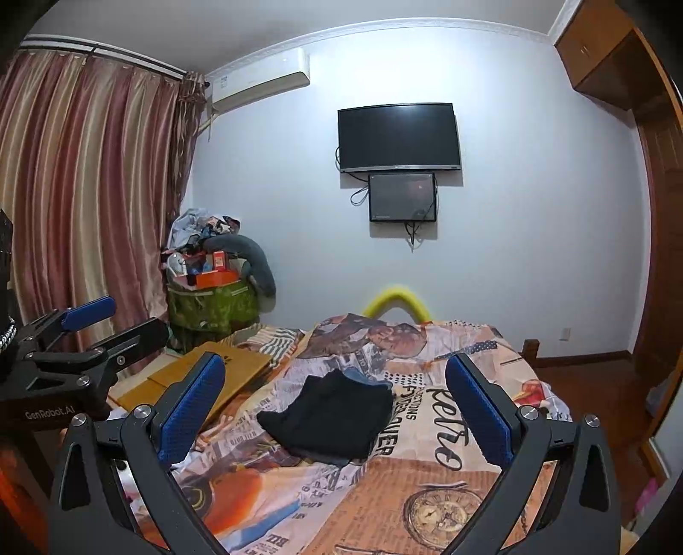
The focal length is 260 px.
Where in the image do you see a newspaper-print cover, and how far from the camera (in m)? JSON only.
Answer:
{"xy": [427, 470], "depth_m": 0.361}

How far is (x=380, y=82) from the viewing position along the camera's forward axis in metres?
1.35

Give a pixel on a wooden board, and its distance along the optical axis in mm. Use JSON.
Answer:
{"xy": [238, 366], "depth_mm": 852}

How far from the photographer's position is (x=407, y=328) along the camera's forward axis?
2.954 ft

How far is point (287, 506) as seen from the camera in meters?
0.31

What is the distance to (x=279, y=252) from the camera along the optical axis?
1.83 m

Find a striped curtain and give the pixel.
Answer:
(86, 192)

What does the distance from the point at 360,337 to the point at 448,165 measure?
1113 mm

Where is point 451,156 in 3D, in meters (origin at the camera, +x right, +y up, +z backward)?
(0.679, 0.732, -1.288)

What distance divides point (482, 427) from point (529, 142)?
1838mm

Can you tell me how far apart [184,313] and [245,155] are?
1.25m

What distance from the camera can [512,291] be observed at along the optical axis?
138.9 centimetres

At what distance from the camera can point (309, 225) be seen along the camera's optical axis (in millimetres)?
1721

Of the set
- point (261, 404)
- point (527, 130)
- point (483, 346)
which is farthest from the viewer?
point (527, 130)

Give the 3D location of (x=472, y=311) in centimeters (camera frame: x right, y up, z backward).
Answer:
(87.8, -17.4, -149.9)

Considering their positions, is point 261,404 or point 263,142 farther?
point 263,142

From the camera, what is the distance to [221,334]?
1571mm

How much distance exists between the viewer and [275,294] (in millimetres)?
1904

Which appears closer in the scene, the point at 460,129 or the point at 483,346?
the point at 483,346

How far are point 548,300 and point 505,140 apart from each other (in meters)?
1.06
